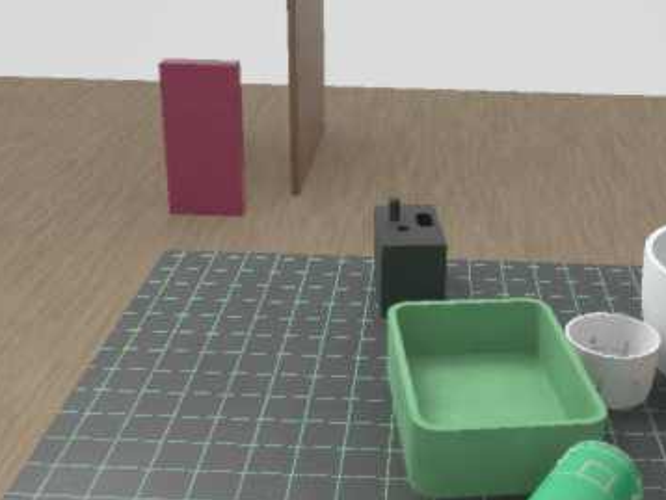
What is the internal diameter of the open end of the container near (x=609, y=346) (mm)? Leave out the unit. 66
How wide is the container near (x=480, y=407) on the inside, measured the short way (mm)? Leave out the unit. 116
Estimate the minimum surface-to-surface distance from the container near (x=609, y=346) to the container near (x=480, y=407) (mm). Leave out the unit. 5
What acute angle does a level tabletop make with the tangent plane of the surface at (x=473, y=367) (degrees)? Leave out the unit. 0
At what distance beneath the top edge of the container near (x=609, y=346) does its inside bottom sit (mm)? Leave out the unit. 39
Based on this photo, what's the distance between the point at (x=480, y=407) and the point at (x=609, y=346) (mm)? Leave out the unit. 130
